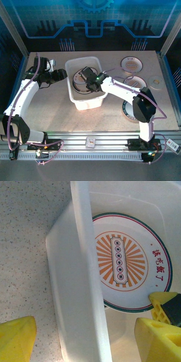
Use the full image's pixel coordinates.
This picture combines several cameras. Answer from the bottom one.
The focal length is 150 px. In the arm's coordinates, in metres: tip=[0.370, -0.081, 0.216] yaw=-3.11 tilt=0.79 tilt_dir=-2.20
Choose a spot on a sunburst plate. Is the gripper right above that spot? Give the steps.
Sunburst plate: at (128, 262)
Where the gripper would land: (25, 301)
Gap right in the image ~ 0.149 m
Gap up in the image ~ 0.071 m
Image right, in the arm's axes = (cos(yaw), sin(yaw)) = (cos(-3.11), sin(-3.11)) = (-1.000, -0.032)
Image up, in the arm's axes = (-sin(yaw), cos(yaw)) = (0.032, -1.000)
Move = gap right * image right + gap up * image up = 0.149 * (-1.000, -0.032) + 0.071 * (0.032, -1.000) = (-0.147, -0.076) m
Goal = tip + move = (0.370, -0.081) + (-0.147, -0.076) = (0.223, -0.157) m
Distance to move = sqrt((-0.147)**2 + (-0.076)**2) = 0.165 m
Lined up (within 0.02 m)? 0.165 >= 0.02, so no
